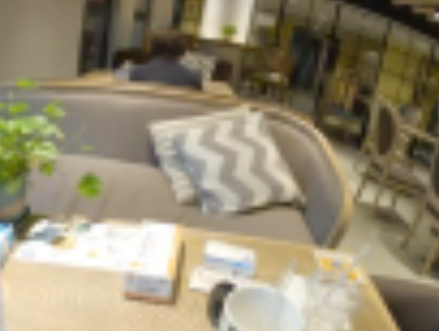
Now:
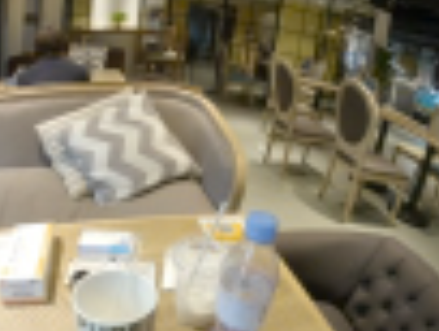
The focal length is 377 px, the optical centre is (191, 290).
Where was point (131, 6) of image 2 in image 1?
[241, 21]
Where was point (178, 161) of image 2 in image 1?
[286, 187]
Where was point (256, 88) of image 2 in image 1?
[352, 125]
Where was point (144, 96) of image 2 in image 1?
[260, 117]
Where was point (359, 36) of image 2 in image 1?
out of view
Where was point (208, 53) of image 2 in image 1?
[308, 81]
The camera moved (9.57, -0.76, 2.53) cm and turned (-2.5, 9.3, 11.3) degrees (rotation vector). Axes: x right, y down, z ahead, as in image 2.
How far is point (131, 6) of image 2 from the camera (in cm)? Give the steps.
Same point in image 1: (241, 21)
Lens distortion: too large to triangulate
Estimated depth ≈ 389.3 cm
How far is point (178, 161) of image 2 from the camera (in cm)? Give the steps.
Same point in image 1: (286, 187)
Lens distortion: too large to triangulate
Estimated depth ≈ 135.8 cm
